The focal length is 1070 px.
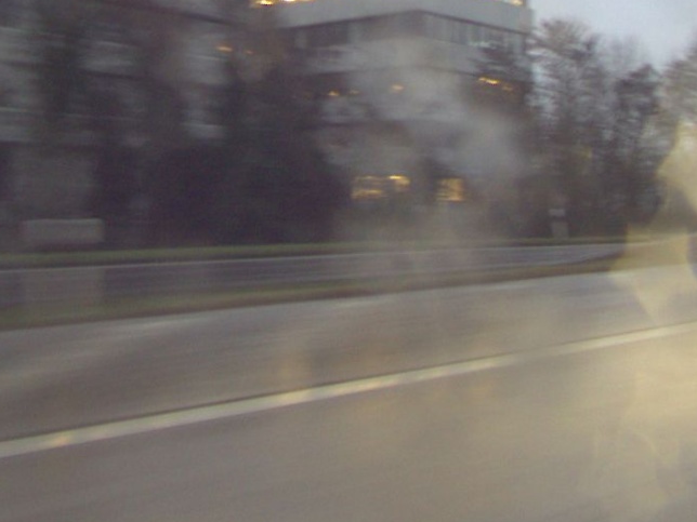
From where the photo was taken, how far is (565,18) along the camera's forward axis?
56.2 metres

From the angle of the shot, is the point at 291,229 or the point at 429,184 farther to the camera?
the point at 429,184

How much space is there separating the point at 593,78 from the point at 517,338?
163ft

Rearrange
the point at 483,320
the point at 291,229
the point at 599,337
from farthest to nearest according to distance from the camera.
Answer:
the point at 291,229 > the point at 483,320 > the point at 599,337

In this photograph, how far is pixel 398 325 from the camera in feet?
33.8

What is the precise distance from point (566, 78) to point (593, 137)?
10.9 ft

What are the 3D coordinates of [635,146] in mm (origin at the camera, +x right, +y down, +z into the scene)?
(15435, -6081, 59981)

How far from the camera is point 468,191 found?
52.1 meters

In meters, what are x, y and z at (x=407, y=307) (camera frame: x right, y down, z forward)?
(0.59, 0.46, 11.50)

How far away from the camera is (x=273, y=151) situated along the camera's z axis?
34912 millimetres

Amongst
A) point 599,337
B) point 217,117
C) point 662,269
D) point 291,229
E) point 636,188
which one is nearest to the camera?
point 599,337

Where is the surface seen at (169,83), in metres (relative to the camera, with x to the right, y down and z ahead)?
(-6.22, -5.89, 36.51)

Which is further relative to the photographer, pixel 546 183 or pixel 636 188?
pixel 636 188

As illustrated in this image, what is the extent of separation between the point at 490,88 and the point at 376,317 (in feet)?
124

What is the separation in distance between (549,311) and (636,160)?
46.7m

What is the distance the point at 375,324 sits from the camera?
10.2 meters

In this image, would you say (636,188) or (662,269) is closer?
(662,269)

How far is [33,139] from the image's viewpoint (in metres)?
27.4

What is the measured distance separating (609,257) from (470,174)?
95.5 feet

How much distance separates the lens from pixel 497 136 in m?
47.1

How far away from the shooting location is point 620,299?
12.6 metres

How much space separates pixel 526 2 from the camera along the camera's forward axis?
254 ft

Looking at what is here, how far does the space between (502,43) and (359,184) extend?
1959 cm
